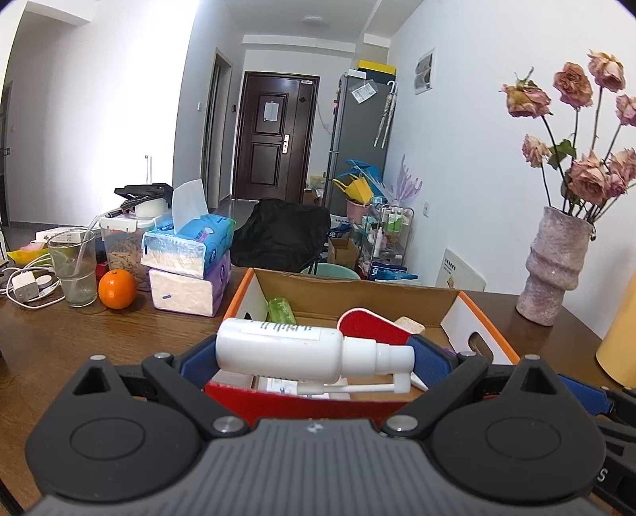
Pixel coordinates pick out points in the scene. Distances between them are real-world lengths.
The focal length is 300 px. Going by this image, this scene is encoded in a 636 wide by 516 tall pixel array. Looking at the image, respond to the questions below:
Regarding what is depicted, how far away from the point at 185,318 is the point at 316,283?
0.649ft

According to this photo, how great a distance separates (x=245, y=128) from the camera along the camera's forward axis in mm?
4205

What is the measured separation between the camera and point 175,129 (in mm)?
2199

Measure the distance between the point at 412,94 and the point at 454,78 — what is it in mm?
782

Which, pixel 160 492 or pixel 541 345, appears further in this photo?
pixel 541 345

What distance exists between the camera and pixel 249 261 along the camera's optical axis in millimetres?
1524

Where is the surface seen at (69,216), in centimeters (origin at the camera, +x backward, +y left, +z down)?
(-240.3, 272.0, -53.8)

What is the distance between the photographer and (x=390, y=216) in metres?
1.895

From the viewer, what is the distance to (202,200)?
44.5 centimetres

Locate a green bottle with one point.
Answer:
[280, 310]

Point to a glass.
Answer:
(74, 268)

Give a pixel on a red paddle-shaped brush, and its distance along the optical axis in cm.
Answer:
(374, 328), 36.6 cm

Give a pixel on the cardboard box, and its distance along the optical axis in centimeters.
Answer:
(358, 296), 43.3 centimeters

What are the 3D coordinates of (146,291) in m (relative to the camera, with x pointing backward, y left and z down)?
(-0.436, 0.284, 0.045)

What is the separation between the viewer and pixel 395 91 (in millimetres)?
2537

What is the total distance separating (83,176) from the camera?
2.250m

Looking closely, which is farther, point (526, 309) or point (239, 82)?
point (239, 82)

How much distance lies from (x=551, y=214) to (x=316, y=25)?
397.0 cm

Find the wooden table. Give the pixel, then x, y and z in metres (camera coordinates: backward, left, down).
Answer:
(80, 349), at (-0.280, 0.303, 0.109)

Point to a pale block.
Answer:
(412, 326)

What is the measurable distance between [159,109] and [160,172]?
0.587 m

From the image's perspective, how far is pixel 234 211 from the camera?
387.2cm

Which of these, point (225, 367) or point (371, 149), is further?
point (371, 149)
